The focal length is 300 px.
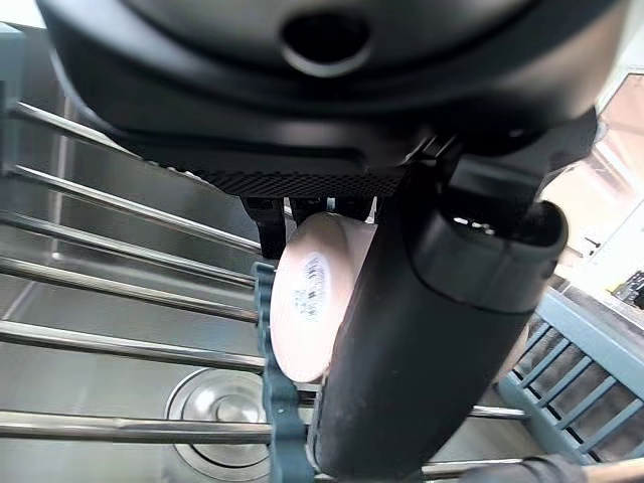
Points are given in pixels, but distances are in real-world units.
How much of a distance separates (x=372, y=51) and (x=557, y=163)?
0.124ft

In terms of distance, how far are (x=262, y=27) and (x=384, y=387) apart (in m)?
0.064

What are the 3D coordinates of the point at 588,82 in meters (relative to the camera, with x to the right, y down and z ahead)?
(0.037, -0.025, 0.045)

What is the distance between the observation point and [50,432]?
100 mm

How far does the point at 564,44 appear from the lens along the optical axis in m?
0.039

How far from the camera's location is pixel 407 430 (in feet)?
0.219

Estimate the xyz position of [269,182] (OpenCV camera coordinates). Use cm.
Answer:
(-1.8, -1.9, 8.1)

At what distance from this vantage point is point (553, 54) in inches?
1.56

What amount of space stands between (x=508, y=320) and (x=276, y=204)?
10.2 cm

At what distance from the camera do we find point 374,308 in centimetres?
6.1

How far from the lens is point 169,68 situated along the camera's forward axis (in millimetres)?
41

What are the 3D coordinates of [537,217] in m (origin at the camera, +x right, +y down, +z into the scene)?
(0.036, -0.006, 0.055)

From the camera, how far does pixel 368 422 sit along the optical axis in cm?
6.8

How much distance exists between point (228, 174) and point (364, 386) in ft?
0.192

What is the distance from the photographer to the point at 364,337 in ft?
0.209

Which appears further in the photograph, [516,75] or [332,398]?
[332,398]

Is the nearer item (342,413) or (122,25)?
(122,25)

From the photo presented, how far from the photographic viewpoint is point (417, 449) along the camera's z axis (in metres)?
0.069

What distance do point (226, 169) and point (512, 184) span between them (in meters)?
0.053

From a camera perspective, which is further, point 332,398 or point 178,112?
point 332,398

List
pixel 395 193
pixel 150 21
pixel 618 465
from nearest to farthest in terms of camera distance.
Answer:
pixel 150 21, pixel 395 193, pixel 618 465

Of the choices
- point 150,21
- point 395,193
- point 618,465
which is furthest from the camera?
point 618,465
